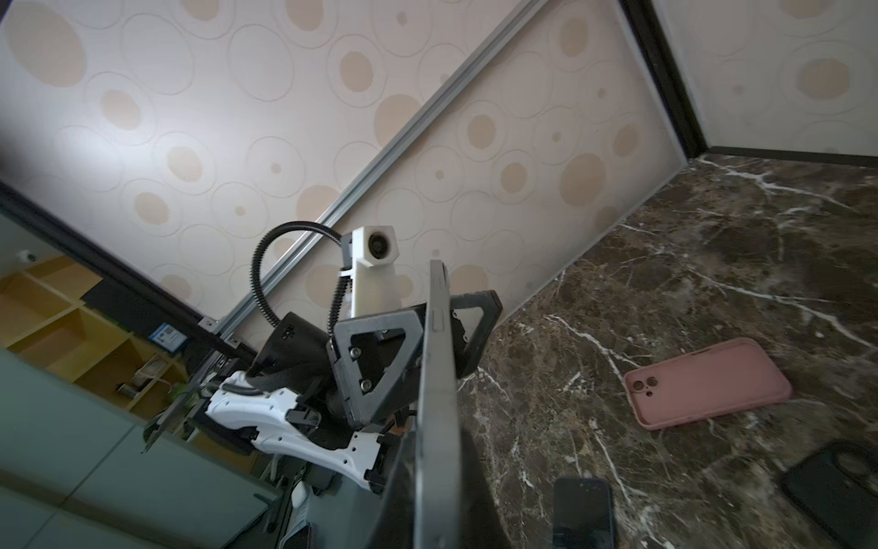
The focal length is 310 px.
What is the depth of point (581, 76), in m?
0.592
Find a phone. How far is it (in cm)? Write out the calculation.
Location: (583, 496)
Endpoints: (554, 513), (612, 513)
Apparent size = 612 - 554 = 58 px
Physical size ≈ 6.8 cm
Distance = focal length * physical size / apparent size = 310 * 6.8 / 58 = 36.3 cm
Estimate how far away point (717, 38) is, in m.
0.489
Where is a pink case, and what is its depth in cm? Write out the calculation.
Location: (727, 378)
Endpoints: (700, 350), (714, 416)
Apparent size = sqrt((714 - 700)^2 + (416 - 350)^2) = 67 px
Physical size ≈ 7.9 cm
Distance = focal length * physical size / apparent size = 310 * 7.9 / 67 = 36.6 cm
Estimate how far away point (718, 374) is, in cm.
36.6
